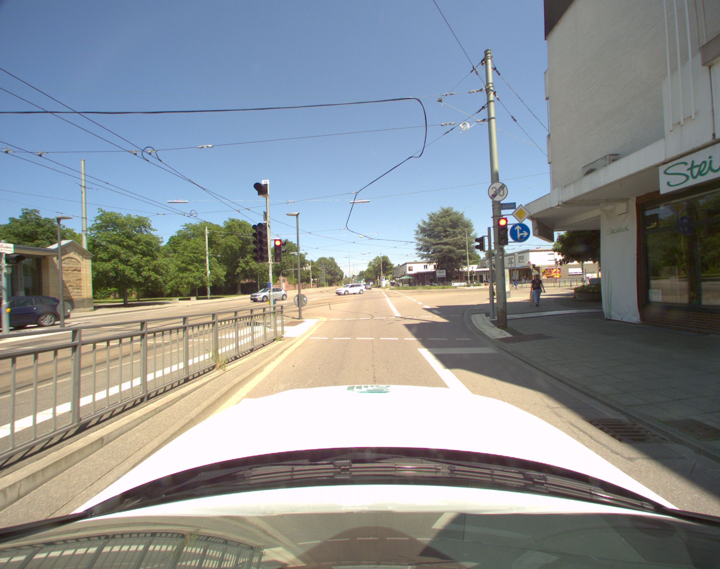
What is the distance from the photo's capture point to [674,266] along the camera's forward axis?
6431mm

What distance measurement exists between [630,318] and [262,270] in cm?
5071

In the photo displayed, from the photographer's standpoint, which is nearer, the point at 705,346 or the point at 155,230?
the point at 705,346

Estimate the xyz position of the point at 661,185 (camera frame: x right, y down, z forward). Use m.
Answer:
(5.35, -1.73, 4.87)

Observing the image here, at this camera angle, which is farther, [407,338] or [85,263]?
[85,263]

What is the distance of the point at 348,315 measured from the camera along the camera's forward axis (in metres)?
13.0

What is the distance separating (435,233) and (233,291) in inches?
1819

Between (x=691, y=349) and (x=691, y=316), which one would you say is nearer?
(x=691, y=349)

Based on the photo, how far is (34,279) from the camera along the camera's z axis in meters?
20.9

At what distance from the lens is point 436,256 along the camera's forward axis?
196 feet

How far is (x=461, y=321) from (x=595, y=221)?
5459mm

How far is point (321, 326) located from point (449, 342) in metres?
4.88

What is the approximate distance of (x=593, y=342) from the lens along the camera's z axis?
580 cm

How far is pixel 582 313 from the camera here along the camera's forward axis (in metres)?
9.59

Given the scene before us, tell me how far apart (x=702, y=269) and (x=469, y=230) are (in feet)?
189

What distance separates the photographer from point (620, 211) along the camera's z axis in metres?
7.31

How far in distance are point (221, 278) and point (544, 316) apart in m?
40.8

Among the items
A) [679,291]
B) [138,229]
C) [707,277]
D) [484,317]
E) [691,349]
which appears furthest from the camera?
[138,229]

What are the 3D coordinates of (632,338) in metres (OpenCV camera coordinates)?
(5.73, 1.17, 5.77)

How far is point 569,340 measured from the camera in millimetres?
6177

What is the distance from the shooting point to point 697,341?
17.0 ft

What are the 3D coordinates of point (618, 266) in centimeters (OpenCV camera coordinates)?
(698, -43, 742)

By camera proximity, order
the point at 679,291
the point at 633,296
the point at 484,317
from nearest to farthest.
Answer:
the point at 679,291
the point at 633,296
the point at 484,317
